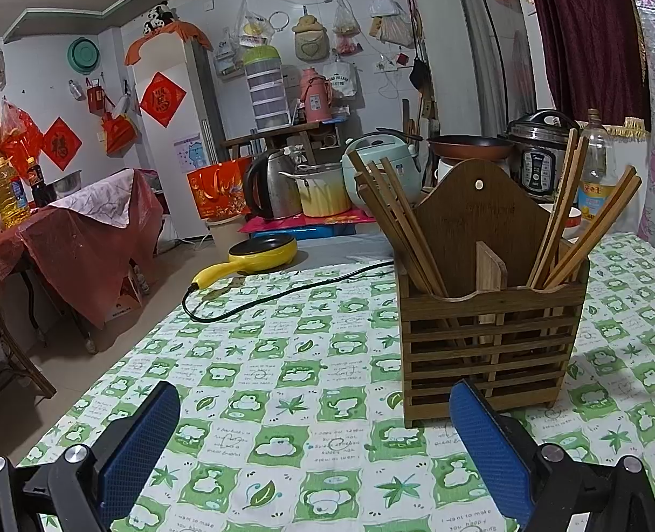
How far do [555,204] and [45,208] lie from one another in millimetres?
1630

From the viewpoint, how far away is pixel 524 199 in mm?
229

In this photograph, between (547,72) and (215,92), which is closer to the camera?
(547,72)

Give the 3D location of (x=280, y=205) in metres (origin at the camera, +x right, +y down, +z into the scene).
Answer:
(-0.151, -0.196, 1.052)

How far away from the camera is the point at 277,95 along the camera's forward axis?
1.936 m

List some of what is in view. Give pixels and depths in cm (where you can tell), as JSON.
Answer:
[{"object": "table", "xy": [292, 441], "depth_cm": 24.4}, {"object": "slatted brown wooden utensil holder", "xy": [489, 338], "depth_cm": 21.2}, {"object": "black power cord", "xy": [275, 297]}, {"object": "yellow frying pan", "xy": [260, 252], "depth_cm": 67.0}]

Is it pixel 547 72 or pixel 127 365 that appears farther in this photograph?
pixel 547 72

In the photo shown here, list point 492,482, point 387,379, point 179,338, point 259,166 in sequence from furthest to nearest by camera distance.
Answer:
point 259,166 → point 179,338 → point 387,379 → point 492,482

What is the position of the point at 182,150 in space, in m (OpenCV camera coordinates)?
(-1.072, -0.882, 2.215)

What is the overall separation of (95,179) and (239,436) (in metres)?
2.852

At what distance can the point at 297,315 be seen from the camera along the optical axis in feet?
1.482

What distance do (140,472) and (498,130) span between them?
7.974 feet

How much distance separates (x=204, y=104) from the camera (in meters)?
2.150

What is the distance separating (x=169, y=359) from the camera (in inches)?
15.06

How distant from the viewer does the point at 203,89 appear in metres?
2.112

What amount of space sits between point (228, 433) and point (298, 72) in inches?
95.65

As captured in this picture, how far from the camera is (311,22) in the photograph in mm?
1919

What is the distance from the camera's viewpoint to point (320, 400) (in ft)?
0.943
